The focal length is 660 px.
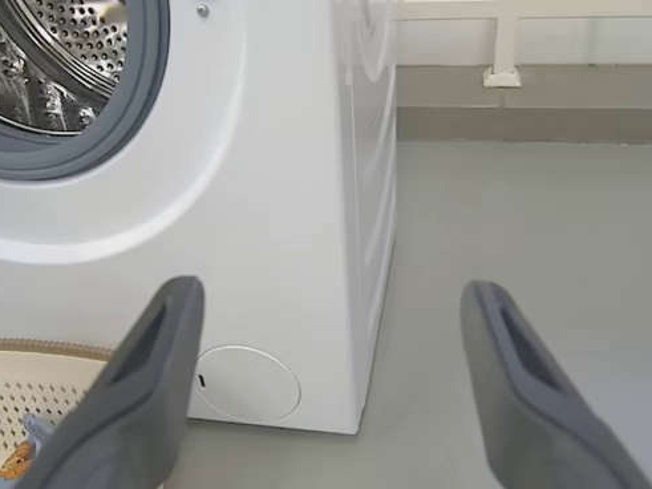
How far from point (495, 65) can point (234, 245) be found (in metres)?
0.87

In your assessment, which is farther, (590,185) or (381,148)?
(590,185)

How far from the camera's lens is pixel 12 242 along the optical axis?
1.995 feet

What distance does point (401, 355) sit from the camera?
2.537 ft

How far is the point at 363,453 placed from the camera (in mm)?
663

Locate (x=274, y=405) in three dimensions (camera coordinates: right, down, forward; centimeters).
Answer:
(-5.0, 15.4, 64.5)

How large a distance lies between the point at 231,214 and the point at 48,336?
260mm

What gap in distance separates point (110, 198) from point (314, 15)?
253mm

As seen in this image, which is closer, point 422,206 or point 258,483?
point 258,483

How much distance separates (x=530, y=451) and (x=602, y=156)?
119.4cm

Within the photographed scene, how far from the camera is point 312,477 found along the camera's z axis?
25.41 inches

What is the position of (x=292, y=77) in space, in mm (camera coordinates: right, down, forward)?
(-24, -116, 452)

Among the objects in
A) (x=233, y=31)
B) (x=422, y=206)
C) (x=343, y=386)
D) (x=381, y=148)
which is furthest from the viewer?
(x=422, y=206)

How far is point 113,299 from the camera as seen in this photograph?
1.990 feet

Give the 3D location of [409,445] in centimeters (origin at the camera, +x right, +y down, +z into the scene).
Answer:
(8.1, 19.7, 66.8)

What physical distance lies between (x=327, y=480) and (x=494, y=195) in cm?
58.8

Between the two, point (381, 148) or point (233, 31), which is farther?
point (381, 148)

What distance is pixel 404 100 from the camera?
4.036ft

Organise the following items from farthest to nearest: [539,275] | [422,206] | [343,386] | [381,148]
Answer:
[422,206] → [539,275] → [381,148] → [343,386]

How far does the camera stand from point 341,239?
521mm

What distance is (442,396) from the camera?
720mm

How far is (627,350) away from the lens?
75.9cm
